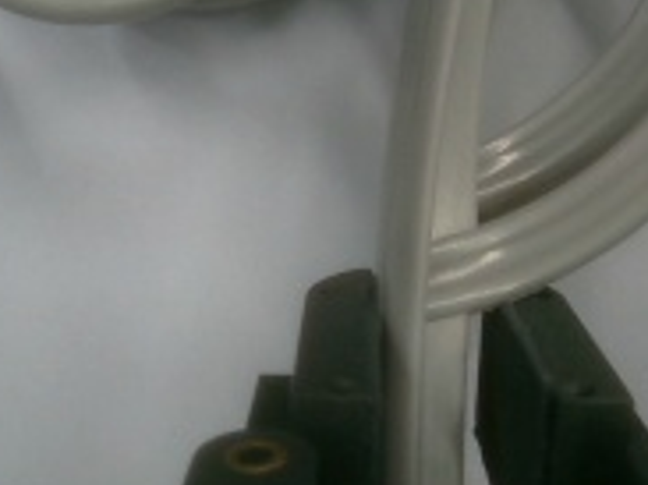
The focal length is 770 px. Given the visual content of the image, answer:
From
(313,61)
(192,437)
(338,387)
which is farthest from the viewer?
(313,61)

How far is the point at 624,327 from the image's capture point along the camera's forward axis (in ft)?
0.433

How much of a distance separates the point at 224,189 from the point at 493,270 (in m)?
0.066

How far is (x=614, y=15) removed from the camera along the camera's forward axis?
0.151 meters

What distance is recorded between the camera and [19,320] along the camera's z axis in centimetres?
13.4

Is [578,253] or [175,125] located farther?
[175,125]

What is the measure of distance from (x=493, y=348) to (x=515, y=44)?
0.265ft

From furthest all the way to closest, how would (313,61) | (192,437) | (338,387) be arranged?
(313,61) > (192,437) > (338,387)

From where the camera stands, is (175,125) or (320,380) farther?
(175,125)

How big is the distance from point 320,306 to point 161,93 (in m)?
0.072

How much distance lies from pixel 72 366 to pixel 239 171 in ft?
0.146

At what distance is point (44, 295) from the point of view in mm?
135

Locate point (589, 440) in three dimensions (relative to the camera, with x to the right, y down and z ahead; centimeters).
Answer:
(2.5, 1.9, 7.1)

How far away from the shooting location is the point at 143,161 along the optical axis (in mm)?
142

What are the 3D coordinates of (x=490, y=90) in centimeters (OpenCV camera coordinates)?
(3.2, -2.9, 14.6)

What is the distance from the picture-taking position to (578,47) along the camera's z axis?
0.149m

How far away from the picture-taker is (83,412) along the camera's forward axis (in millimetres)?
129

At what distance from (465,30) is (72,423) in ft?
0.291

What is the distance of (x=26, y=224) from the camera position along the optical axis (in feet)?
0.455

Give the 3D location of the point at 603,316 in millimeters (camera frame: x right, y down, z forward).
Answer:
(49, 13, 133)

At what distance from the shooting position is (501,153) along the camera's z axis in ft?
0.314

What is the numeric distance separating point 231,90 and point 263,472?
9.5cm

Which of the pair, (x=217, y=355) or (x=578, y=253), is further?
(x=217, y=355)
